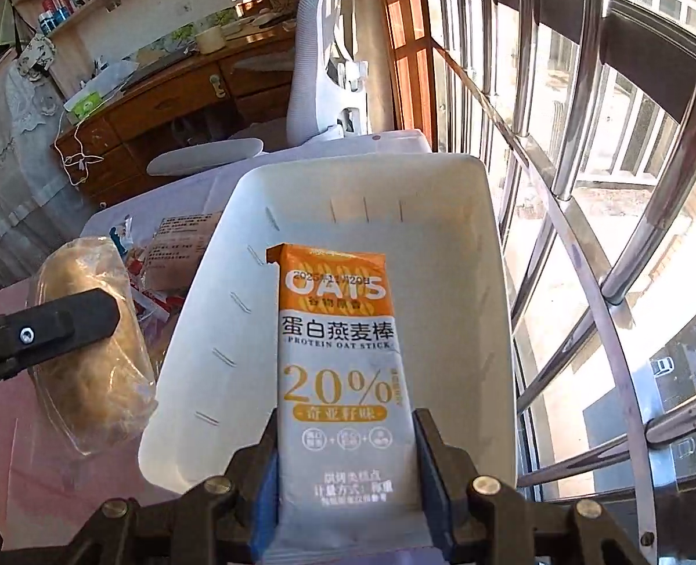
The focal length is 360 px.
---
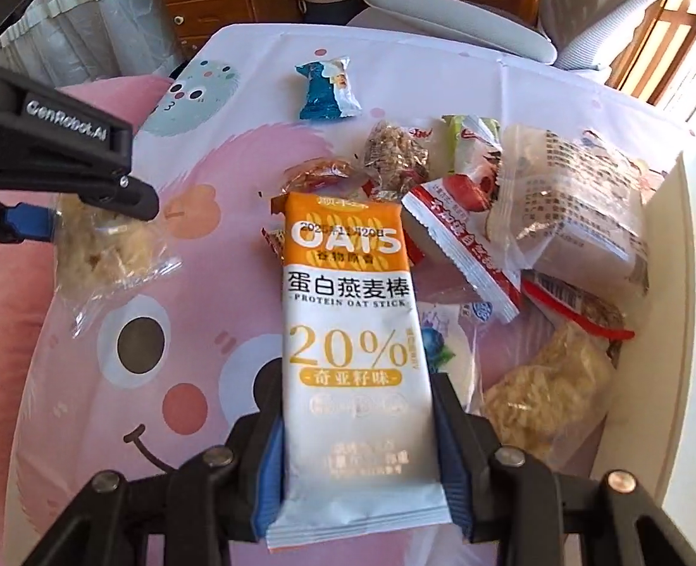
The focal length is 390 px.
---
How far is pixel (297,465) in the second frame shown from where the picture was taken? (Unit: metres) 0.090 m
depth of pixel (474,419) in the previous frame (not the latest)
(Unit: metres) 0.251 m
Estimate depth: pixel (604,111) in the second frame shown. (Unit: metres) 0.307 m
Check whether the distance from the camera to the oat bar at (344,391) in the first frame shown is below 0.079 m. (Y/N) N
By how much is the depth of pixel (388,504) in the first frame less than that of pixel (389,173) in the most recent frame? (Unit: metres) 0.167 m
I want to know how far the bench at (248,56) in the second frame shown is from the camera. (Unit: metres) 0.357 m
